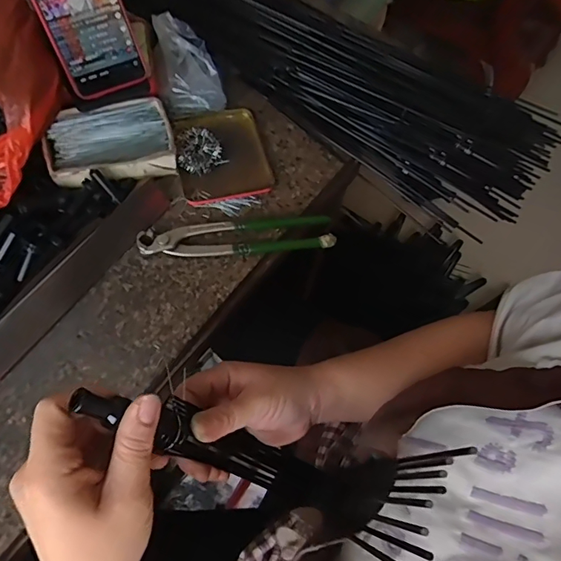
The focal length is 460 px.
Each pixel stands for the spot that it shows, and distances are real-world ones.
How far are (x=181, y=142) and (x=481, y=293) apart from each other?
1133mm

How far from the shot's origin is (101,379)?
1.344ft

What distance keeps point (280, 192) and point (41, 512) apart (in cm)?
38.2

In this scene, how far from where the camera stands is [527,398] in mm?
240

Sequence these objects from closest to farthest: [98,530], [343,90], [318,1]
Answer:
1. [98,530]
2. [343,90]
3. [318,1]

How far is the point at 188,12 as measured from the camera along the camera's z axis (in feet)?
1.810

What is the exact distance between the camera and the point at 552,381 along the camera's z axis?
0.250 metres

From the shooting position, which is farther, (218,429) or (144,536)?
(218,429)

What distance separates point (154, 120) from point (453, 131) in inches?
13.06

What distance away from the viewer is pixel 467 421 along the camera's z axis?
267 millimetres

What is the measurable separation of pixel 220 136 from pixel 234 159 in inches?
1.58

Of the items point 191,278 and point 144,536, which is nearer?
point 144,536

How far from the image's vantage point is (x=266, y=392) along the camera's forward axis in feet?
1.061

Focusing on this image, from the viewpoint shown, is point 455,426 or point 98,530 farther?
point 455,426

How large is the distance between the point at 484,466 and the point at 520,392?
1.73 inches

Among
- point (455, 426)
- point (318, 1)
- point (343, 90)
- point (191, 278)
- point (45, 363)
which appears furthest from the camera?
point (318, 1)

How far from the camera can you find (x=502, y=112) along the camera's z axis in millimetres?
551

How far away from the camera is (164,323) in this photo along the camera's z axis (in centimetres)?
43.7

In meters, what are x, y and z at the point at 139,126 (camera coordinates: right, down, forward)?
(-0.156, -0.171, 0.507)

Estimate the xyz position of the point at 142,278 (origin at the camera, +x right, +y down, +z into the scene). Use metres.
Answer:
(-0.138, -0.002, 0.454)

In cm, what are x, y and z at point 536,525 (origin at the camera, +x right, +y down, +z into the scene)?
(12.3, 11.7, 21.9)

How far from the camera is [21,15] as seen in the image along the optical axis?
42.6 centimetres

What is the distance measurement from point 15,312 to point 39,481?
8.48 inches
